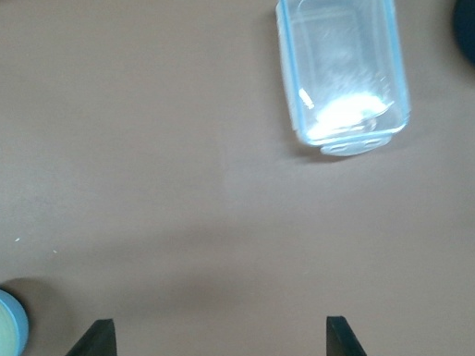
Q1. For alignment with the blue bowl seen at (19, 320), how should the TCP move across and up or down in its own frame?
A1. Left: 29 cm, down: 14 cm

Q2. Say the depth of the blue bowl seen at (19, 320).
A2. 47 cm

